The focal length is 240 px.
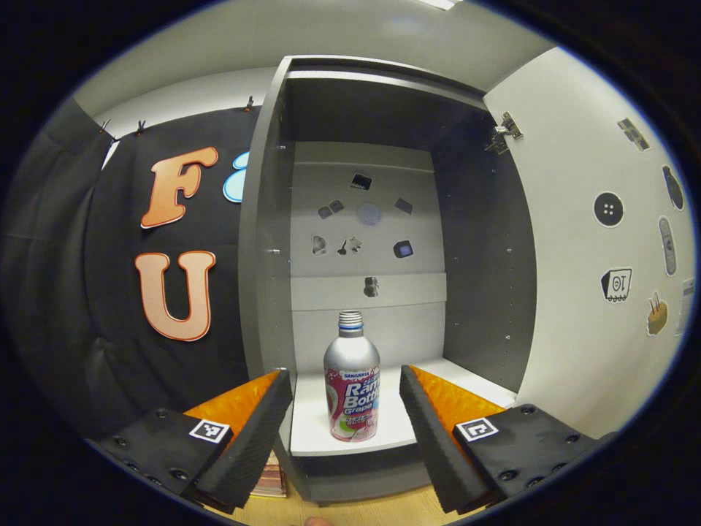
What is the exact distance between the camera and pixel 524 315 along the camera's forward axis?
27.1 centimetres

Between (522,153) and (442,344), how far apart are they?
48.2cm

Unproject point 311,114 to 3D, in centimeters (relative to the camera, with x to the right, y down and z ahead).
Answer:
(-7.2, -32.4, 35.8)

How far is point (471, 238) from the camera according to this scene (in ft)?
1.35

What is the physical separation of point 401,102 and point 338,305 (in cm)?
46.1

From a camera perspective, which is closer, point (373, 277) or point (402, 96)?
point (402, 96)

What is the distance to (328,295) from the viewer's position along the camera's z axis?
465mm

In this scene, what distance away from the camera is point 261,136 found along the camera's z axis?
0.18 m

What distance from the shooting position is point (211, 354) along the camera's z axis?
54.6 centimetres

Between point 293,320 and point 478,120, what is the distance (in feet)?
1.93

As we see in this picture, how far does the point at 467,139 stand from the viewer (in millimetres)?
369

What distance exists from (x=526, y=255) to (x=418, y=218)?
0.927 ft

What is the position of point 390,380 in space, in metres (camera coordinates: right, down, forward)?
(0.081, 0.265, 0.408)

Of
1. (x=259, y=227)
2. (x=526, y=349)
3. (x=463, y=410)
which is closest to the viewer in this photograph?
(x=463, y=410)

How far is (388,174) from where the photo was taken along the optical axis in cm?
51.7

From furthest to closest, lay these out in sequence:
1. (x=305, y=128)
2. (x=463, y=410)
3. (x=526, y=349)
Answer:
1. (x=305, y=128)
2. (x=526, y=349)
3. (x=463, y=410)

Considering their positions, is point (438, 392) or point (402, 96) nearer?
point (438, 392)

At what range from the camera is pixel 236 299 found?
572 mm

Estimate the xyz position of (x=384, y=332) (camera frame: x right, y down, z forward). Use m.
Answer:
(0.074, 0.168, 0.478)

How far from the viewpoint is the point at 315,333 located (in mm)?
458

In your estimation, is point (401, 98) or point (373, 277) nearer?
point (401, 98)

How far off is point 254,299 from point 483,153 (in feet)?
1.47

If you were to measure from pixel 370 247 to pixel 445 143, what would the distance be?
0.34 metres
